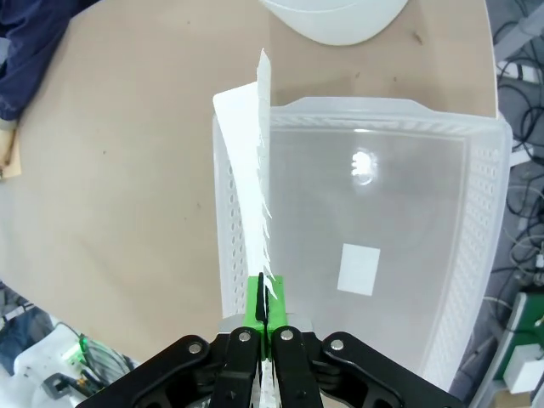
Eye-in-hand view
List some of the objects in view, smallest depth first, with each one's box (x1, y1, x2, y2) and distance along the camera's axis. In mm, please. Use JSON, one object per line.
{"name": "white plastic container", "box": [260, 0, 407, 45], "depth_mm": 218}
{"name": "white plastic container", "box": [213, 98, 512, 389], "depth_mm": 265}
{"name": "white square paper", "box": [337, 244, 380, 296], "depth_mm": 285}

